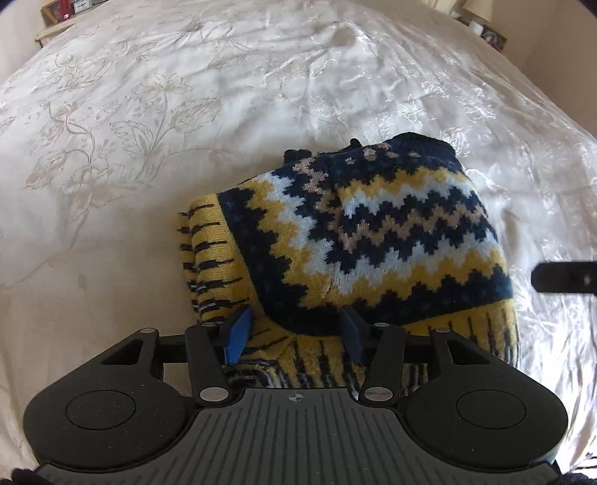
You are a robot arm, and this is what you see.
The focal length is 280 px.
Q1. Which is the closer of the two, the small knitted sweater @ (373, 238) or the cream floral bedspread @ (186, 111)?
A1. Should be the small knitted sweater.

